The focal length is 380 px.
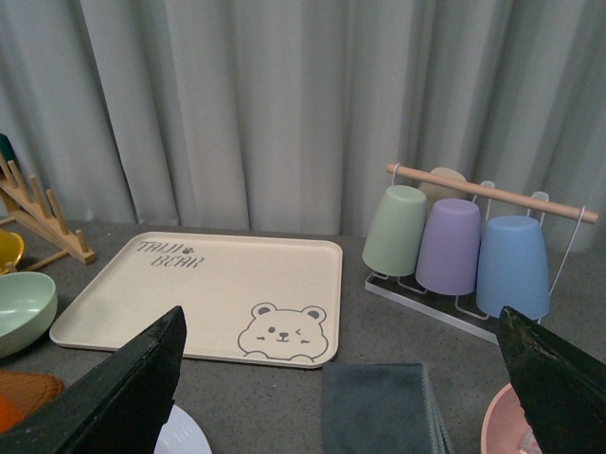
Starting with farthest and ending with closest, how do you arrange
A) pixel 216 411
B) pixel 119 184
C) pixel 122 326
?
1. pixel 119 184
2. pixel 122 326
3. pixel 216 411

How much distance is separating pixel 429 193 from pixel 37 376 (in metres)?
0.521

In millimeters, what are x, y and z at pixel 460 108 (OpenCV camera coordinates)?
(248, -196, 591)

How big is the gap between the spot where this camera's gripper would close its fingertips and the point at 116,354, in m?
0.052

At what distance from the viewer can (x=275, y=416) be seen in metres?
0.388

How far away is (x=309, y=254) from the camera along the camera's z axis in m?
0.648

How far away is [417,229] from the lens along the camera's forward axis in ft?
1.567

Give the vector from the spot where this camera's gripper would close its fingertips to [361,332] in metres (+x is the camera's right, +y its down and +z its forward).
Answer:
(0.067, 0.108, 0.389)

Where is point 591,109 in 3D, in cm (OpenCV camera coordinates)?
(44.6, -19.1, 57.9)

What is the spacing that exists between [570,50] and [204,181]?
1.951 feet

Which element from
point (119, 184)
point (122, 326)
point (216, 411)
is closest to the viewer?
point (216, 411)

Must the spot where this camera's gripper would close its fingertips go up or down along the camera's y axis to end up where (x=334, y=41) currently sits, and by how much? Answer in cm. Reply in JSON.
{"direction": "up", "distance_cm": 30.3}

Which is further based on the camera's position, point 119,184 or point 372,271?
point 119,184

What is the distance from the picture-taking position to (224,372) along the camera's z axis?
438mm

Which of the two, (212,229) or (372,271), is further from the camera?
(212,229)

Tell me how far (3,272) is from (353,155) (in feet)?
1.901

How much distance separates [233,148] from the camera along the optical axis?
64.3 cm

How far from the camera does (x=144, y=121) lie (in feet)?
2.062

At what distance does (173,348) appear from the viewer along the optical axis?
0.091 meters

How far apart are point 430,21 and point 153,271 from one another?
573 millimetres

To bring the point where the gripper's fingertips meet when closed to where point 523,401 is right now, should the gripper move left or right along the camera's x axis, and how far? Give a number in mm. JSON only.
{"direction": "right", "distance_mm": 45}

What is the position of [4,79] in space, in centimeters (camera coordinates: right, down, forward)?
(-50.1, -25.5, 62.7)

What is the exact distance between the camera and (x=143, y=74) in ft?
1.959

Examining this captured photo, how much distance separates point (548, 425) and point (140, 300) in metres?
0.555

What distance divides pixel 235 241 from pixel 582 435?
2.093 feet

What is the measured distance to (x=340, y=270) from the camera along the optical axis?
1.947 ft

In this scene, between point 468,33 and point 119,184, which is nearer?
point 468,33
